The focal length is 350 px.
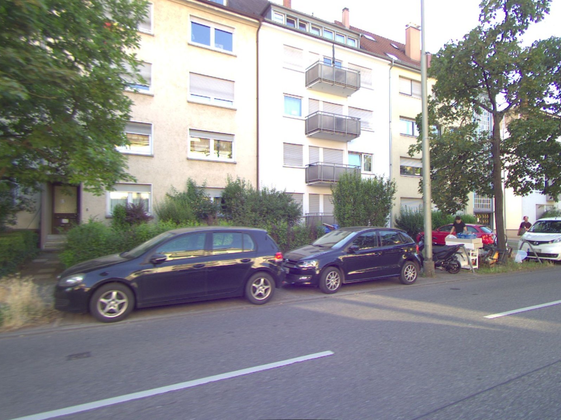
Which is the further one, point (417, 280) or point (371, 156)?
point (371, 156)

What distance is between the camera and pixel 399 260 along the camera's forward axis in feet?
28.4

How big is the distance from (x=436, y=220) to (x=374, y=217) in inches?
501

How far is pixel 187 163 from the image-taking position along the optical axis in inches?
680

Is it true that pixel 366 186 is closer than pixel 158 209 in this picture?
Yes

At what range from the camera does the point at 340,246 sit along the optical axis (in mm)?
8068

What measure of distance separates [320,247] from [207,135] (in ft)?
38.4

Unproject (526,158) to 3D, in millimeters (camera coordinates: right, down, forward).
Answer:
(11385, -2314, 15356)

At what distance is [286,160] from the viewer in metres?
19.9

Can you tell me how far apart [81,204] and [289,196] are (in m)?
8.97

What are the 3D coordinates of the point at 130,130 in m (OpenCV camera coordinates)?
(-6.82, -3.50, 16.20)

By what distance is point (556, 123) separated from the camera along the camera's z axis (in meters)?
11.3

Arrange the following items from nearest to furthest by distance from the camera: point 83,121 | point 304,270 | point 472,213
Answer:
point 304,270
point 83,121
point 472,213

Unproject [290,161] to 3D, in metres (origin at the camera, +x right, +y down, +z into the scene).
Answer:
(0.62, -2.67, 20.01)

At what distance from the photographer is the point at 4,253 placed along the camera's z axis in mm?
9373

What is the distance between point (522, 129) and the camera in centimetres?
1022

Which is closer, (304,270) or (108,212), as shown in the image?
(304,270)

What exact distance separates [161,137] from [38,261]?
7.39 meters

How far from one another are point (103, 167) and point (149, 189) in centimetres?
830

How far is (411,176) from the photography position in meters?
24.2

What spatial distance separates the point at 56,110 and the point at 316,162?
14.2 metres

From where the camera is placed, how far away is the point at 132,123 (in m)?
16.3

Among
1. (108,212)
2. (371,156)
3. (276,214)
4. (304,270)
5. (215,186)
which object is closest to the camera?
(304,270)
